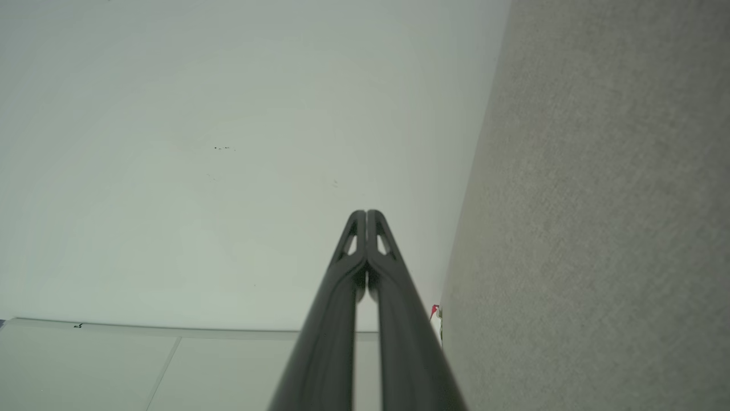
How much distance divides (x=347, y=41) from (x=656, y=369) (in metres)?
0.546

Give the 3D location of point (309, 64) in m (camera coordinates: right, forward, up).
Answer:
(-0.101, 0.519, 0.256)

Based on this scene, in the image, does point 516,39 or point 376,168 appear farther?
point 376,168

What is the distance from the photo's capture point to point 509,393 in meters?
0.272

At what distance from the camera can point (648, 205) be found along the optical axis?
0.138 metres

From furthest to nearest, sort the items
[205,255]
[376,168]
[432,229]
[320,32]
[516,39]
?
1. [205,255]
2. [432,229]
3. [376,168]
4. [320,32]
5. [516,39]

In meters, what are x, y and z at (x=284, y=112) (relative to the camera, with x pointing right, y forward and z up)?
(-0.162, 0.570, 0.183)

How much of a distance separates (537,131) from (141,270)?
1.055 metres

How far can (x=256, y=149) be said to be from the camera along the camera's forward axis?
24.23 inches

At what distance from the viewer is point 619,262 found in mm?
155

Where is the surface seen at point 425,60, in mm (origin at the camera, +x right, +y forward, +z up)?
(111, 501, 254)

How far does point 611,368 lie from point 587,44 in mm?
203

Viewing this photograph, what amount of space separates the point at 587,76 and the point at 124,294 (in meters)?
1.247

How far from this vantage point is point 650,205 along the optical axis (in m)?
0.137

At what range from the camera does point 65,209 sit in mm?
714

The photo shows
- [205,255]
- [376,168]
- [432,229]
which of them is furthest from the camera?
[205,255]

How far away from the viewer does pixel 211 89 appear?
0.545 m

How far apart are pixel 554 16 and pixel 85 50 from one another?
75.1 centimetres

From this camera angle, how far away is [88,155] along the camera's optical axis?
2.060 ft

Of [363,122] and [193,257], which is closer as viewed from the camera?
[363,122]

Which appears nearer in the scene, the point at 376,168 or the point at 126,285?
the point at 376,168

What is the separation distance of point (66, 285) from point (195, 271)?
489 mm

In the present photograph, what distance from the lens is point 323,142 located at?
1.979ft
